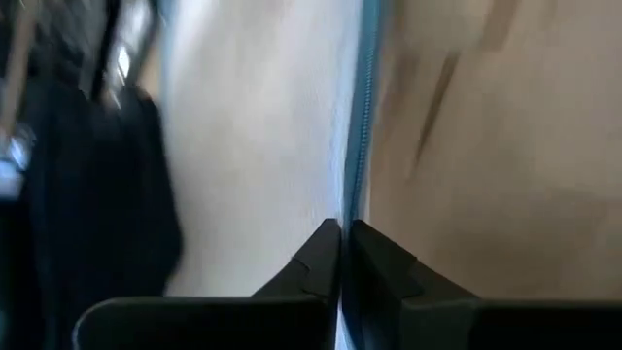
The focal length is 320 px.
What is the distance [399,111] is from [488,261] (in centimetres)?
7.2

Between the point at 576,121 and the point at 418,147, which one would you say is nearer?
the point at 576,121

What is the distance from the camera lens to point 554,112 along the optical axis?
4.16 inches

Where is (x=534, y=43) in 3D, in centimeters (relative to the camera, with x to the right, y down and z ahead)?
(7.9, -4.8, 11.2)

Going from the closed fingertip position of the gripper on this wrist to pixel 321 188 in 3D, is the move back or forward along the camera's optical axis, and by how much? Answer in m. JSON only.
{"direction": "forward", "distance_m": 0.058}

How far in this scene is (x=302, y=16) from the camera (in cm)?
19.3

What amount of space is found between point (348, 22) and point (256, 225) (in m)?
0.13

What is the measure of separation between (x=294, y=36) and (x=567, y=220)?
0.551ft

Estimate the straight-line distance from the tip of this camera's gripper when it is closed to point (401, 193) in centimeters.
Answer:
4.2

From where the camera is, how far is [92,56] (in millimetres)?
433

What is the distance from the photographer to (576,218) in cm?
9.9

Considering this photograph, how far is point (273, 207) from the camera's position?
19.0cm

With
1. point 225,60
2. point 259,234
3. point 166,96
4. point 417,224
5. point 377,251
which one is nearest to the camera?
point 377,251

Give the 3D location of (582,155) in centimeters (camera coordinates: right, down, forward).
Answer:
(8.6, -0.7, 10.0)

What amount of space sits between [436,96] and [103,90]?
46.6cm

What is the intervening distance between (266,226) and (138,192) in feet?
0.43

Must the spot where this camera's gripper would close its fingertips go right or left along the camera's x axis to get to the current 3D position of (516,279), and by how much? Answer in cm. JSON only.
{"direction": "right", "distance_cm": 6.0}

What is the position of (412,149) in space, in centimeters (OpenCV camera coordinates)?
(4.3, -1.2, 13.7)

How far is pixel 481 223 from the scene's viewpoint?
4.59 inches

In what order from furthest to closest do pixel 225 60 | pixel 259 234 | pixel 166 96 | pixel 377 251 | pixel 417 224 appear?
pixel 166 96
pixel 225 60
pixel 259 234
pixel 417 224
pixel 377 251

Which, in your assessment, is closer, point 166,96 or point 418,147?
point 418,147

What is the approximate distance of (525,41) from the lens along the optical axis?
0.374 feet

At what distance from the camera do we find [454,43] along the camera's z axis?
0.13 meters

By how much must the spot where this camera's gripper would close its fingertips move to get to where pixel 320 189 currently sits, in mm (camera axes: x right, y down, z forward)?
(-7, -13, 59)

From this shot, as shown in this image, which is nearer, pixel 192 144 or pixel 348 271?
pixel 348 271

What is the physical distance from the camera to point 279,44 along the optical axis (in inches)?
8.08

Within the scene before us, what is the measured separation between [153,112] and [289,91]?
18.5cm
